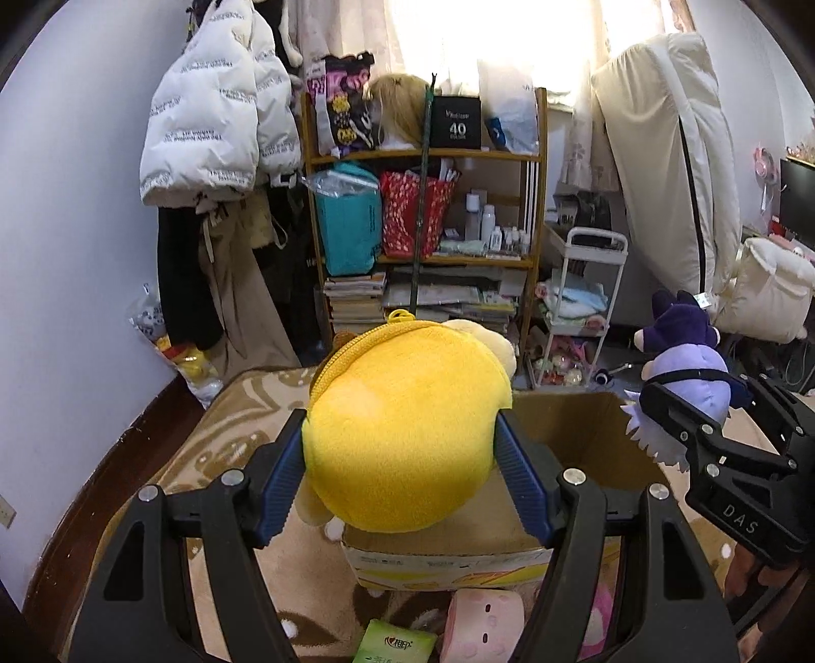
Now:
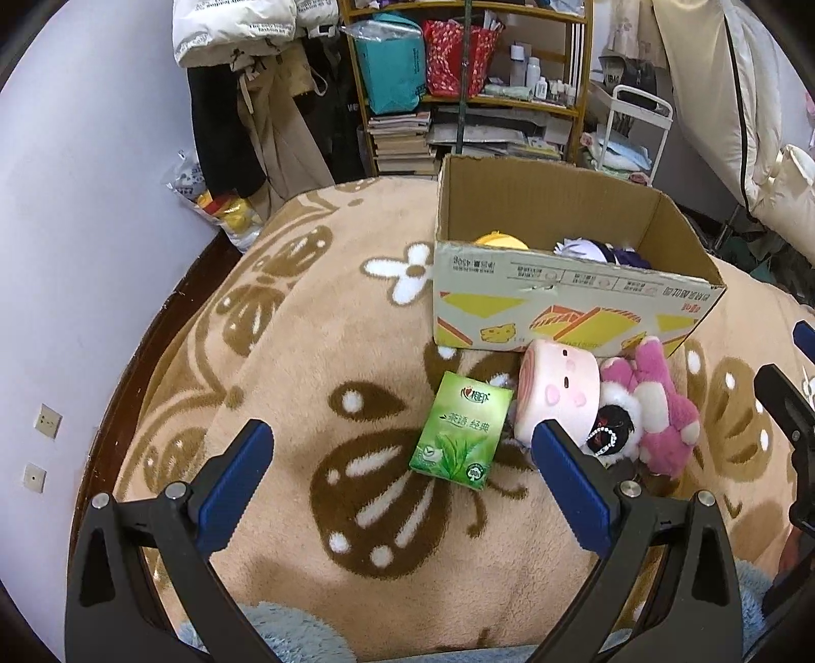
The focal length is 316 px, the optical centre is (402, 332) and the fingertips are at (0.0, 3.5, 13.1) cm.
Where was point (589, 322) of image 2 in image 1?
[515, 573]
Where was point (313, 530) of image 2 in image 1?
out of view
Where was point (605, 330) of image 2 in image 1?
[536, 572]
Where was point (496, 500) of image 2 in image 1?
out of view
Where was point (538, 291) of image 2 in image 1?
[454, 569]
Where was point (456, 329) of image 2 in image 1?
[377, 583]
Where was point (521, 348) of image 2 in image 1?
[448, 590]
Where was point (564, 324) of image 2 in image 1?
[489, 577]
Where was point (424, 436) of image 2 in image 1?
out of view
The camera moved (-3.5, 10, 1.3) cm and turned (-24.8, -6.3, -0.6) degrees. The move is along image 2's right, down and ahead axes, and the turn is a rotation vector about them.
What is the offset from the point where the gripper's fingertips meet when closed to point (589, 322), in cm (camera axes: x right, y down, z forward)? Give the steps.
In image 1: (515, 573)
Lens distortion: too large to triangulate
Depth by eye ≈ 20.6 cm
Right of the camera ≈ 13.9 cm
Down from the camera ≈ -0.8 cm
Offset = (right, down, depth) - fingertips = (13.9, -0.8, 20.6) - (0.0, 3.5, 13.1) = (13.9, -4.3, 7.5) cm
Between the fingers? no
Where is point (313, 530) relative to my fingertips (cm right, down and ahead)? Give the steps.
In image 1: out of view, so can't triangulate
Depth by eye ≈ 19.5 cm
Right of the camera ≈ -6.7 cm
Down from the camera ≈ 14.8 cm
Offset = (right, down, depth) - fingertips = (-6.7, 14.8, 19.5) - (0.0, 3.5, 13.1) = (-6.7, 11.3, 6.4) cm
Between the fingers? no
